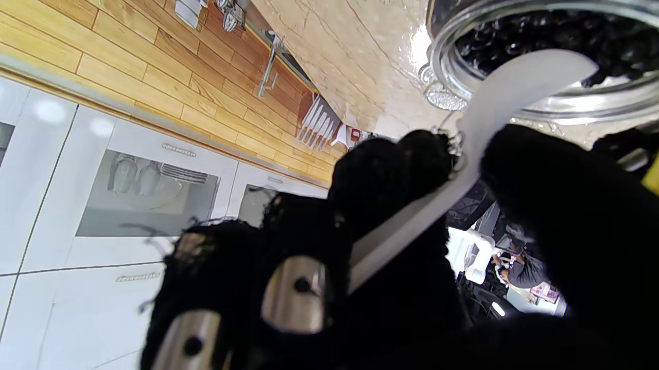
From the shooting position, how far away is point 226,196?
598 mm

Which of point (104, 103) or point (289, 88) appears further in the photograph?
point (289, 88)

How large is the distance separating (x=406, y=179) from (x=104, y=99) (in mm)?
427

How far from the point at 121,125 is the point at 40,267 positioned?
19.9 centimetres

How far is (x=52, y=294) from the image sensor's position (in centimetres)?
35.0

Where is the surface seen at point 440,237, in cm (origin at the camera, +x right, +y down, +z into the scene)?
(3.1, 1.5, 7.7)

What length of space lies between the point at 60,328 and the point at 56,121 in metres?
0.271

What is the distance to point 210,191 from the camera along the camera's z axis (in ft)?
1.811

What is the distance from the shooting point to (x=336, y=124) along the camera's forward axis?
3.149ft

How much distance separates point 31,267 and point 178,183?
0.207m

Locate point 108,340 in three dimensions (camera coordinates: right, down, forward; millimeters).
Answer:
(-342, 243, 429)

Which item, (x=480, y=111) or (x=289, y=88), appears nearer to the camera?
(x=480, y=111)

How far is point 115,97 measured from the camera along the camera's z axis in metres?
0.364

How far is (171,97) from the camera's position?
1.428ft

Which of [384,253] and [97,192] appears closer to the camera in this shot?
[384,253]

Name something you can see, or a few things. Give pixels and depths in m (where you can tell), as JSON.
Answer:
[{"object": "beans", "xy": [540, 35]}, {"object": "spoon", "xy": [494, 108], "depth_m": 0.091}]

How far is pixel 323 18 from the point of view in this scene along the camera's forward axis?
341mm

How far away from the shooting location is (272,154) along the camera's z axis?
713 mm
